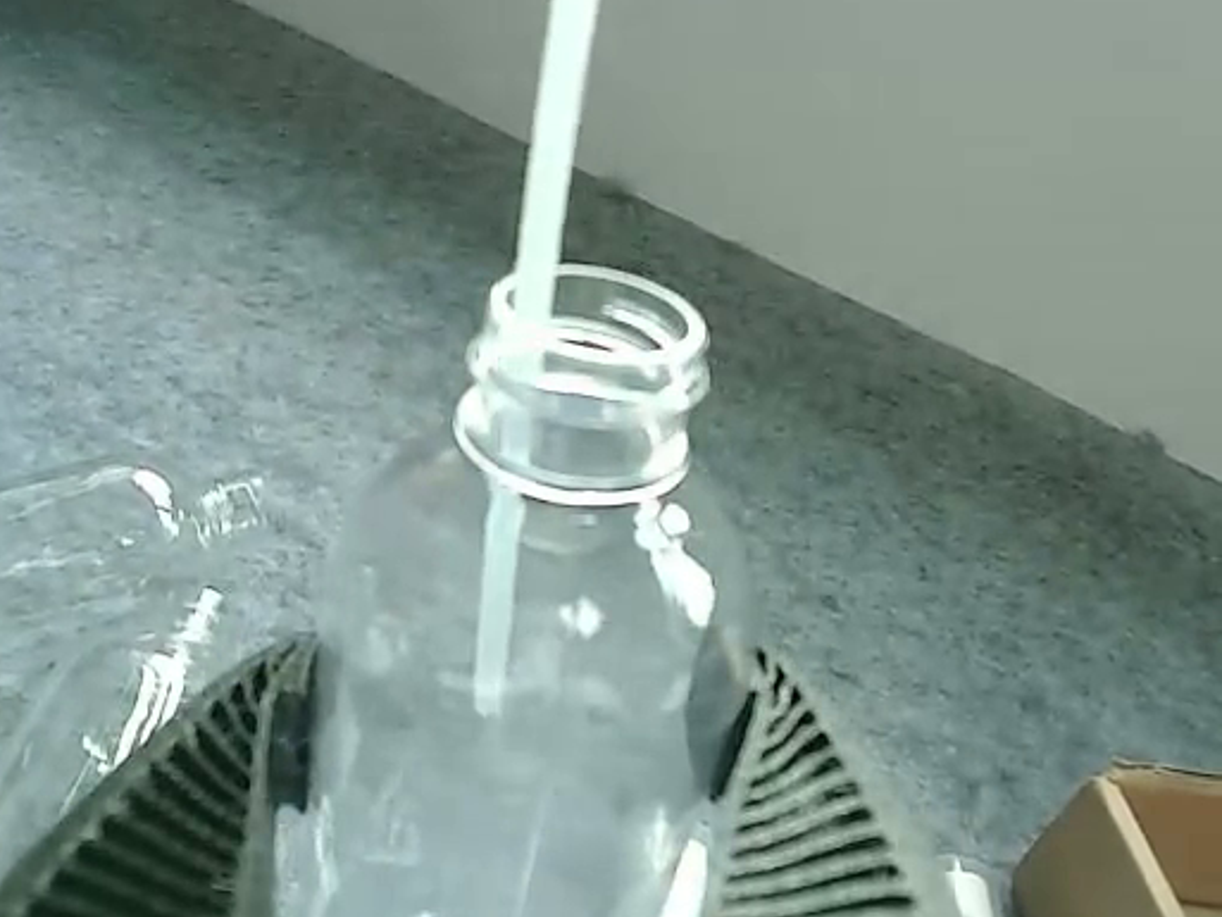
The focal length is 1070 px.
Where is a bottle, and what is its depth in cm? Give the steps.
Pixel: (503, 811)
Edges: (327, 638), (739, 657)
Span in pixels = √((739 − 327)² + (657 − 638)²) = 412 px
True span ≈ 4.5 cm
Depth = focal length × true span ÷ span in pixels = 1070 × 4.5 ÷ 412 = 11.7 cm
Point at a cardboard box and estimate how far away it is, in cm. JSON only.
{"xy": [1118, 882], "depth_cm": 22.0}
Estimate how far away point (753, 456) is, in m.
0.366
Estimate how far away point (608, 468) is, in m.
0.104
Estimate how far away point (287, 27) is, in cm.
57.5
